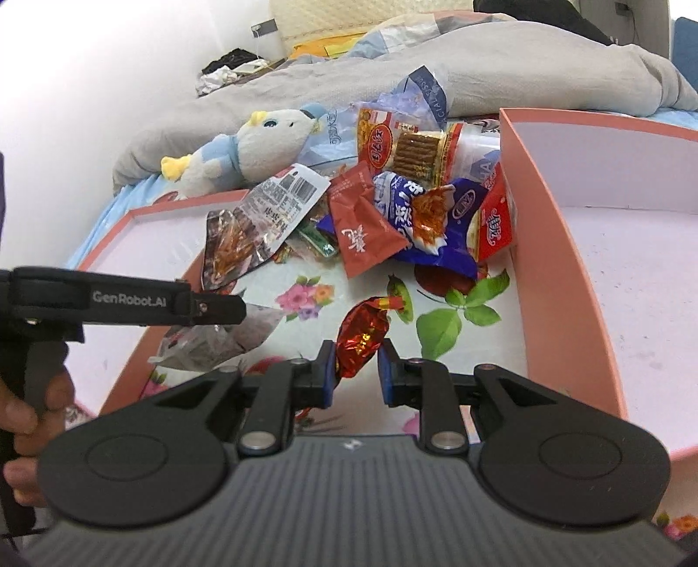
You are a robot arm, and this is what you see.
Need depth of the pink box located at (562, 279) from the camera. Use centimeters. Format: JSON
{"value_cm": 13.0}

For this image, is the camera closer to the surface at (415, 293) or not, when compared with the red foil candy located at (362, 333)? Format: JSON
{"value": false}

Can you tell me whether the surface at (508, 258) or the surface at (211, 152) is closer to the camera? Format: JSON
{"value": "surface at (508, 258)"}

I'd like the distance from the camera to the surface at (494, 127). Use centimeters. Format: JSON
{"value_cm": 47.7}

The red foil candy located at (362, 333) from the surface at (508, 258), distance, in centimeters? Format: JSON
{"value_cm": 20.6}

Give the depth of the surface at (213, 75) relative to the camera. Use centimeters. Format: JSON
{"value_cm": 146.9}

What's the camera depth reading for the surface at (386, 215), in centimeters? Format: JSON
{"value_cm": 30.6}

